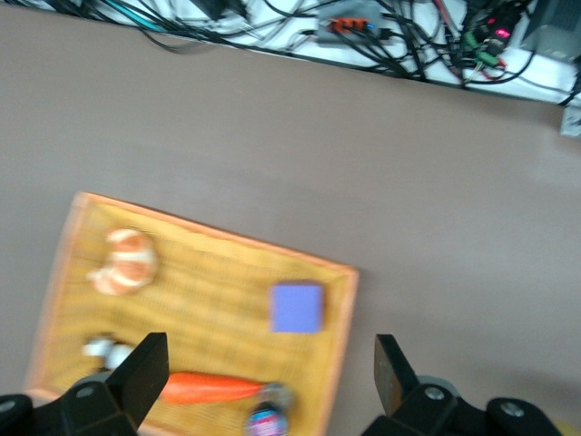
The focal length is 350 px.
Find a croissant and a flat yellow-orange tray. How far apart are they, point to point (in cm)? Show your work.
Croissant: at (123, 263), depth ≈ 49.0 cm
Flat yellow-orange tray: at (200, 272), depth ≈ 53.1 cm
Difference in the image plane ≈ 9.8 cm
Depth difference = 53.1 - 49.0 = 4.1 cm
Total distance = √(difference in the image plane² + depth difference²) = √(9.8² + 4.1²) = 10.6 cm
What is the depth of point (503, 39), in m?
0.489
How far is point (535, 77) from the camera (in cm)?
51.4
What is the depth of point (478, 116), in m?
0.520
